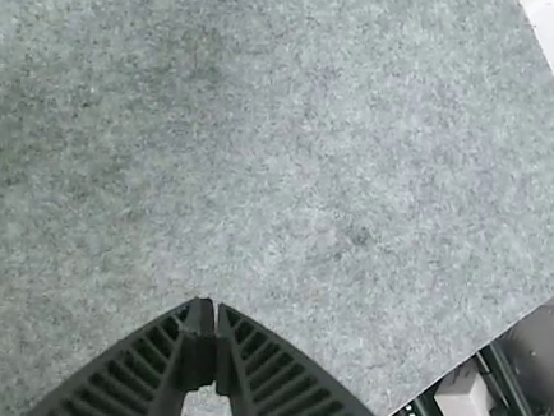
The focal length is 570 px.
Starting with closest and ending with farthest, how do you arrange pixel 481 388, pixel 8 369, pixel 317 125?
1. pixel 8 369
2. pixel 317 125
3. pixel 481 388

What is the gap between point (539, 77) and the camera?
0.421 meters

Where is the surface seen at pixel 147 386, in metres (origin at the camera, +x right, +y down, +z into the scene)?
(-0.023, 0.032, 0.101)

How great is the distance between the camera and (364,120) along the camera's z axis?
1.188 feet

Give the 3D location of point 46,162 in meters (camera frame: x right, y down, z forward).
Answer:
(-0.117, -0.023, 0.288)

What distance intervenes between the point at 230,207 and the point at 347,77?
0.372 ft

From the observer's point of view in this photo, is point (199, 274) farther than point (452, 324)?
No

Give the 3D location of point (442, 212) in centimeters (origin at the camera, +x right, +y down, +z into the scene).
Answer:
(10.7, 0.3, 37.7)

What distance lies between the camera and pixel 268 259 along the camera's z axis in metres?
0.329

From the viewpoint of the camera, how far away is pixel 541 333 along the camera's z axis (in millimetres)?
1060

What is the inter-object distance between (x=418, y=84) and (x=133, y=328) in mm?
235

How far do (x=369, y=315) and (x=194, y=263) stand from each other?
0.371 ft

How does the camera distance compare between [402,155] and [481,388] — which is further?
[481,388]

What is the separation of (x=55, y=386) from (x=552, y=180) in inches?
13.74

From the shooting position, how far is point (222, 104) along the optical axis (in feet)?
1.076

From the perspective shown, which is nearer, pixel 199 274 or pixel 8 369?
pixel 8 369

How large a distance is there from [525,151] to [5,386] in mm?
355

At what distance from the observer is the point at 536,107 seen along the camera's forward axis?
1.369ft

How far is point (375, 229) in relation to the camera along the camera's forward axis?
35.7 centimetres

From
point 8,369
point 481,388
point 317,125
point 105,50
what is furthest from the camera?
point 481,388

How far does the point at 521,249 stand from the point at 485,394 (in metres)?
0.856

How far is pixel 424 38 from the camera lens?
1.266ft

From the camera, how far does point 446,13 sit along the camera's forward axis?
0.395 meters
